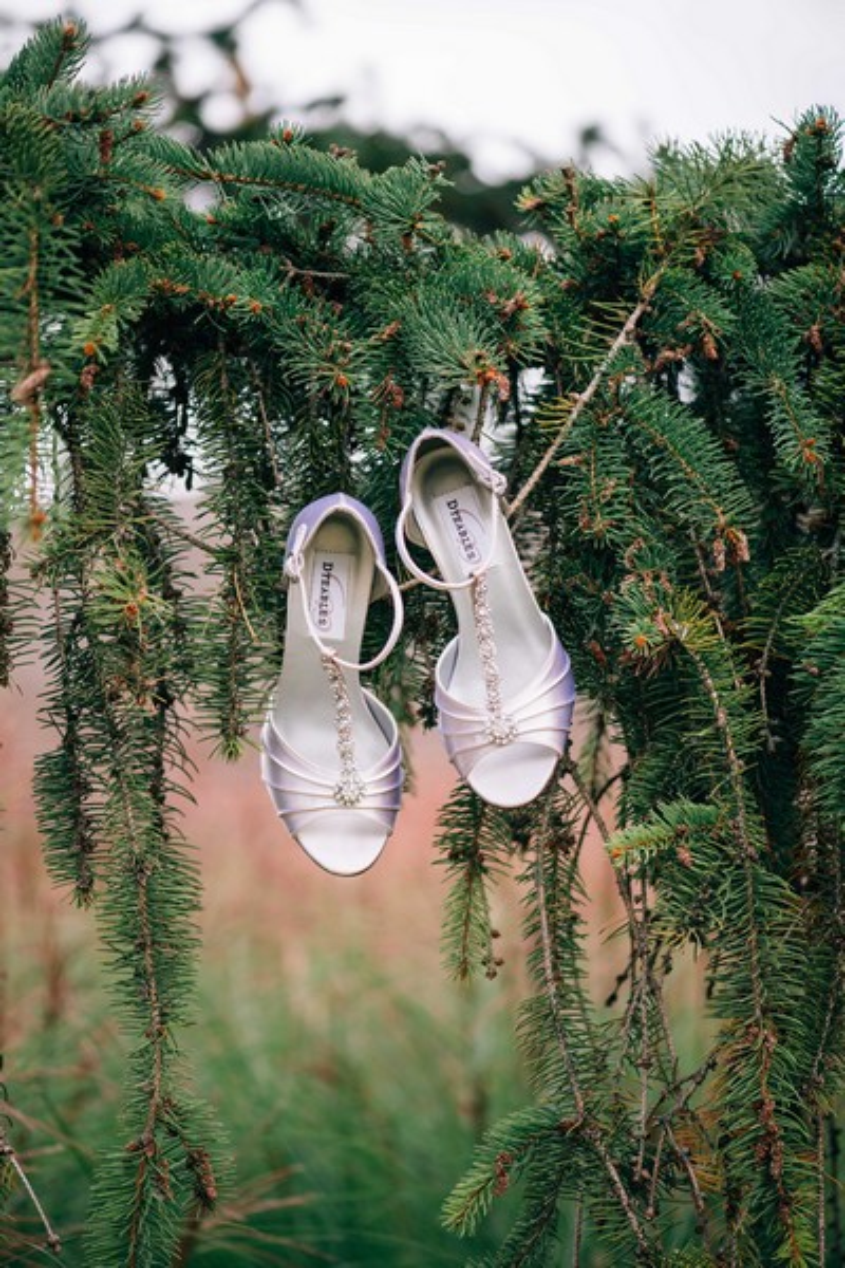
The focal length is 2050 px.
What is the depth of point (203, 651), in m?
1.200
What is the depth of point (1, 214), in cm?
111.2
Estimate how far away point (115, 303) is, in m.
1.135
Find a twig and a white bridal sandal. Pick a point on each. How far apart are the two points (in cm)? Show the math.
Twig: pixel (586, 394), depth ≈ 121.2 cm
White bridal sandal: pixel (330, 696), depth ≈ 125.5 cm
Offset across the image ≈ 23.6 cm
Depth offset = 125.5 - 121.2 = 4.3 cm
Total distance = sqrt(offset across the image^2 + depth offset^2) = sqrt(23.6^2 + 4.3^2) = 24.0 cm
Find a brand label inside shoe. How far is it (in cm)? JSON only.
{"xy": [463, 525], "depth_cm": 128.6}
